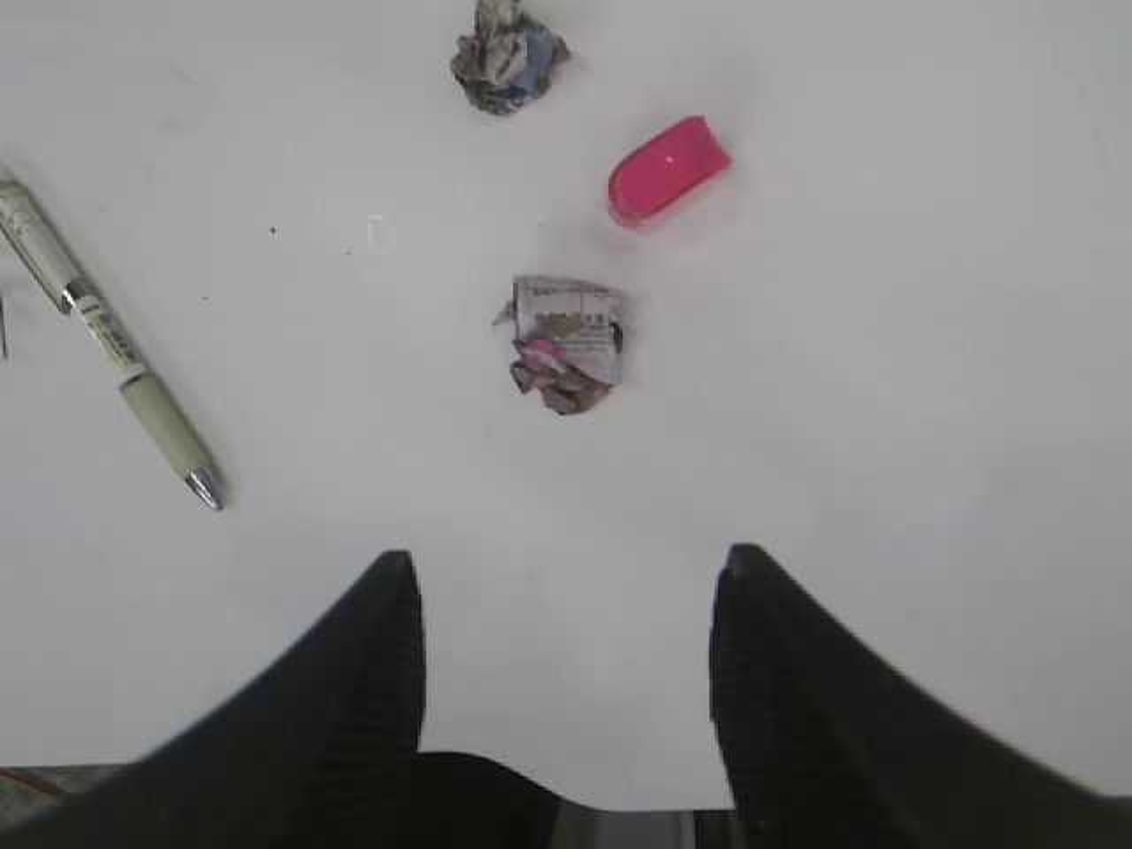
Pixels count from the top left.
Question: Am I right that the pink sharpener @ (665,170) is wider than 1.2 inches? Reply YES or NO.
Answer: NO

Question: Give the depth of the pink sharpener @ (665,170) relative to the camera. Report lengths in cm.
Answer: about 25.6 centimeters

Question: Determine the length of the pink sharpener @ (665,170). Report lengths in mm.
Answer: about 39 millimeters

